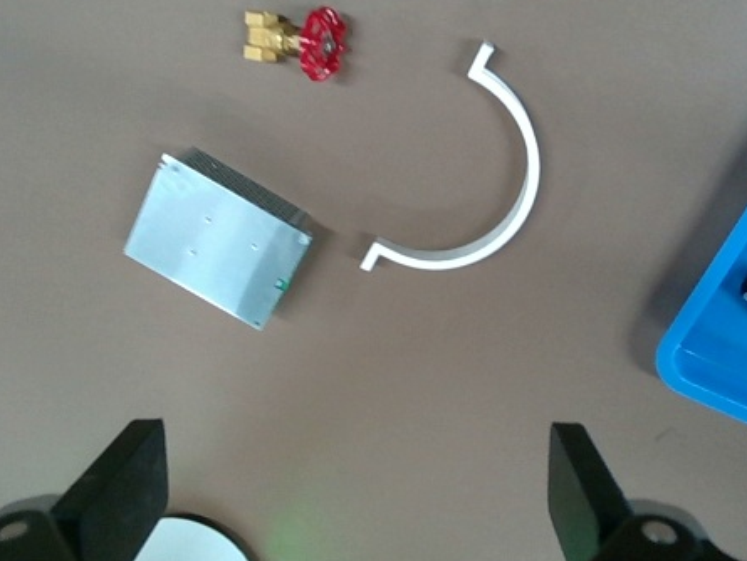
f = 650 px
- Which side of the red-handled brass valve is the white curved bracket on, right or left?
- right
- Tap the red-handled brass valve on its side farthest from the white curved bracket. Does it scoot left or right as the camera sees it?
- right
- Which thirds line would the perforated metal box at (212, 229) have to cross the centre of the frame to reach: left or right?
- right
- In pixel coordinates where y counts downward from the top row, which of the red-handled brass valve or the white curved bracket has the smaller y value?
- the red-handled brass valve
